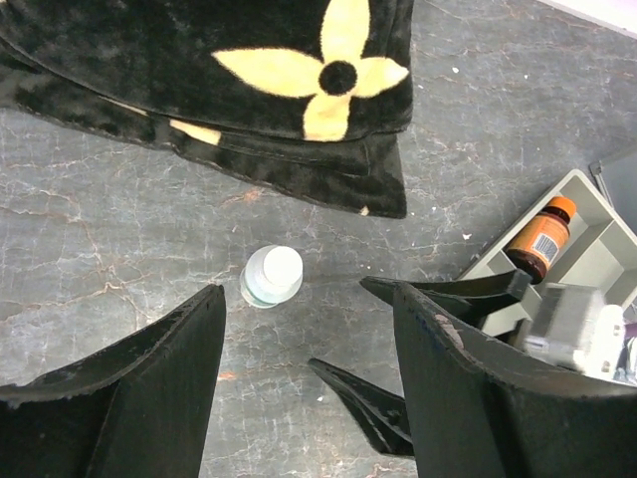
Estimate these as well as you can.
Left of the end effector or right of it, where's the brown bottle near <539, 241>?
right
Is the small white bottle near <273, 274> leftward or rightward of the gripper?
left
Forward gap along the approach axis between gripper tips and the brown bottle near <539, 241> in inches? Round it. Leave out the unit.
7
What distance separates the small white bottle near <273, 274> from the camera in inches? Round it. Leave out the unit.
12
